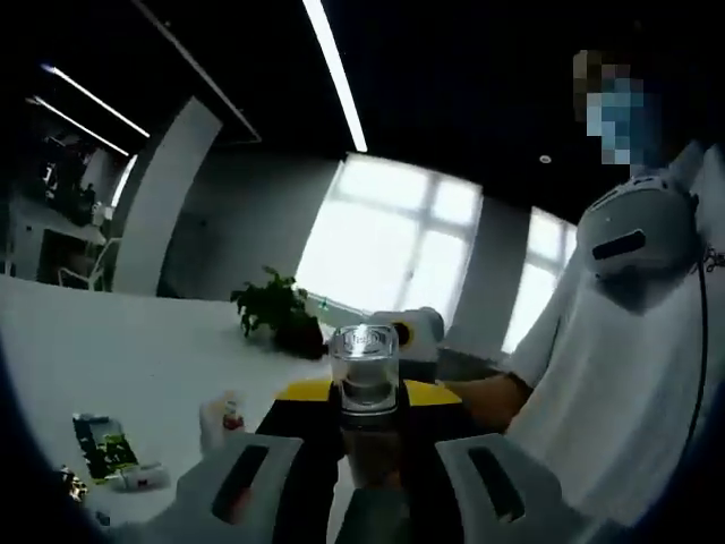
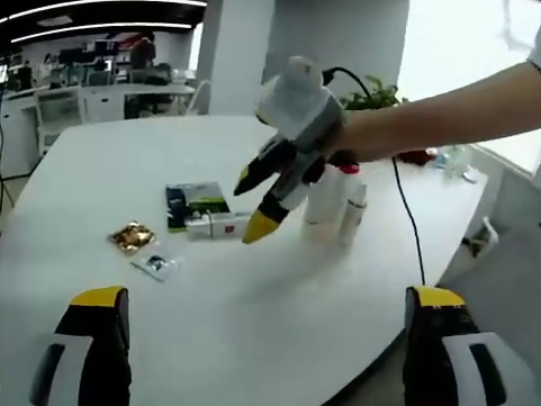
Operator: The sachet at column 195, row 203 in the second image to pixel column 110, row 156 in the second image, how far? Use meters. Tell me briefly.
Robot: Approximately 0.36 m.
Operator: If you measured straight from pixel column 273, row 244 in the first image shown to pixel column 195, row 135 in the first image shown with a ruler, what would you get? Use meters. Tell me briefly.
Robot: Best guess: 1.80 m.
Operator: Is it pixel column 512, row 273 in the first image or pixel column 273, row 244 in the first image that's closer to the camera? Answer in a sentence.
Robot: Pixel column 512, row 273 in the first image is closer to the camera.
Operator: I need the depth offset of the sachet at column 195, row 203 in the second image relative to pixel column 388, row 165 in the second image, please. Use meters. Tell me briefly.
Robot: Something like -0.43 m.
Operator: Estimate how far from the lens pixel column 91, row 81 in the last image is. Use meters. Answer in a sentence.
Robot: Pixel column 91, row 81 in the last image sits about 2.67 m away.
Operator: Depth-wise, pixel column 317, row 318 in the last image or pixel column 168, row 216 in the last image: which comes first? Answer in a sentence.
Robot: Pixel column 317, row 318 in the last image is in front.
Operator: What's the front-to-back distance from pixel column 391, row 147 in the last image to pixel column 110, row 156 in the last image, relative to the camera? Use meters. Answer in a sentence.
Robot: Pixel column 110, row 156 in the last image sits 0.34 m further back.
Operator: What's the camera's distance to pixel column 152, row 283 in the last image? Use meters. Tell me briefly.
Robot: Roughly 0.27 m from the viewpoint.
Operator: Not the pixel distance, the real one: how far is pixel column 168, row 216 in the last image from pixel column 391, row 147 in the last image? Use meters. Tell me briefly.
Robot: Looks like 0.36 m.
